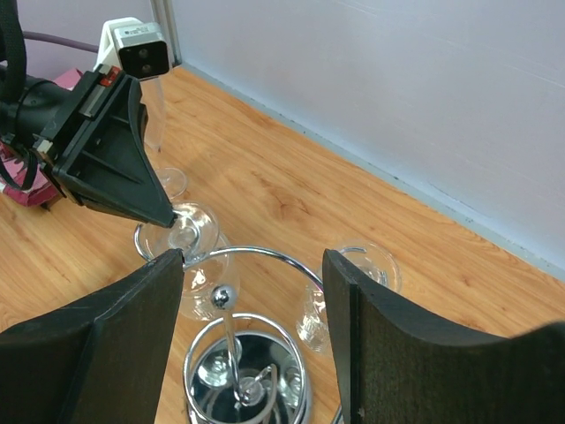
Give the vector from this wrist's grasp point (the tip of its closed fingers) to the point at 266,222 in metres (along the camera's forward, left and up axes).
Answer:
(0.442, 0.014, 0.003)

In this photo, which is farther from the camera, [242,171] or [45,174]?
[242,171]

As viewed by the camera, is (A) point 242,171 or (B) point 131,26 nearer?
(B) point 131,26

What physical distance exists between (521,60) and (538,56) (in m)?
0.017

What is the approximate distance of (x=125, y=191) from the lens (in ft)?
0.905

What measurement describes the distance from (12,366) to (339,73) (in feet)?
2.080

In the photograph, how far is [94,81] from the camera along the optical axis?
0.909 ft

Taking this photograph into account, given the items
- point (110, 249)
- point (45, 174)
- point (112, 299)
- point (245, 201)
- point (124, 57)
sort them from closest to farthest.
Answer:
point (112, 299) < point (45, 174) < point (124, 57) < point (110, 249) < point (245, 201)

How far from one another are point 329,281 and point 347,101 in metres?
0.561

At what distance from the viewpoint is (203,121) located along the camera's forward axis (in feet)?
2.373

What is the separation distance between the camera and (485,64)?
1.557 feet

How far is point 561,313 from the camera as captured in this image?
0.527m

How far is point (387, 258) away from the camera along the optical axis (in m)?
0.564

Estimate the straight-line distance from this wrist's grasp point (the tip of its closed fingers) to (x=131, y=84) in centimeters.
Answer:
21.7

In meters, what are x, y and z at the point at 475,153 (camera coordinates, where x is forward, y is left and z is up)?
(0.557, -0.278, 0.085)

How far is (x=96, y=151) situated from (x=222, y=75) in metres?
0.587

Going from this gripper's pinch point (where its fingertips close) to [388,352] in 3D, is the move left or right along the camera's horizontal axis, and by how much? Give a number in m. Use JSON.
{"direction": "right", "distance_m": 0.032}

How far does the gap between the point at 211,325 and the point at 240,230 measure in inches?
6.14

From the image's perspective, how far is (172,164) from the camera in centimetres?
65.5

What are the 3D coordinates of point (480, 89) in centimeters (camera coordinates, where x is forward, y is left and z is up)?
(49.7, -25.5, 15.8)

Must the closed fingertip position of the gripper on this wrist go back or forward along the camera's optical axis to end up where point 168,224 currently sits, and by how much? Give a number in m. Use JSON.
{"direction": "forward", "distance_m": 0.128}

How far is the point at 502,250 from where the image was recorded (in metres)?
0.581

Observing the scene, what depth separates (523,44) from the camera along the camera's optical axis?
0.439m

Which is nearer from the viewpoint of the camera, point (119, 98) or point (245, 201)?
point (119, 98)

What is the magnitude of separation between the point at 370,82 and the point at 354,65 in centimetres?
3.6

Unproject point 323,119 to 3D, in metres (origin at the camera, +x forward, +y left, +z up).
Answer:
(0.705, -0.075, 0.171)

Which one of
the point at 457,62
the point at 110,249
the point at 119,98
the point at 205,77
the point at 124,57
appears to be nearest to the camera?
the point at 119,98
